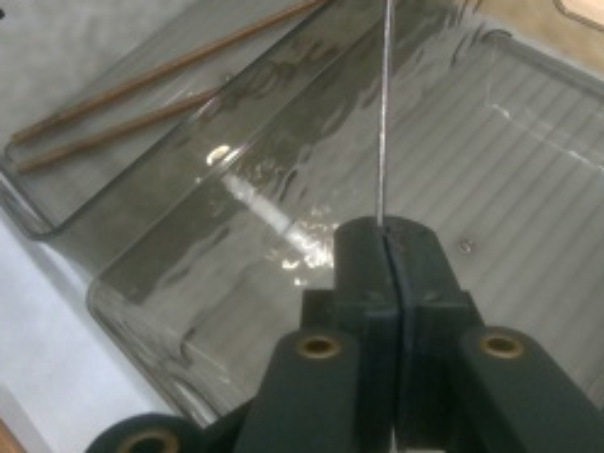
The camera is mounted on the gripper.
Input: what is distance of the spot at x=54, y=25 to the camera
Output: 31.3 cm.
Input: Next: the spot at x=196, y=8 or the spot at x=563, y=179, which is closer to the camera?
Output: The spot at x=563, y=179.
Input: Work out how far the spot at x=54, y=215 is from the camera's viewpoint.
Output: 30.5 cm.
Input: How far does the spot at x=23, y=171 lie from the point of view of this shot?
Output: 32.1 cm.
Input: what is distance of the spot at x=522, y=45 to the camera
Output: 29.7 cm.
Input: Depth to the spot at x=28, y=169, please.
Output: 32.1 cm.
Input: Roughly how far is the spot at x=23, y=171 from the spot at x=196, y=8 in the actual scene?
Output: 15.6 cm.
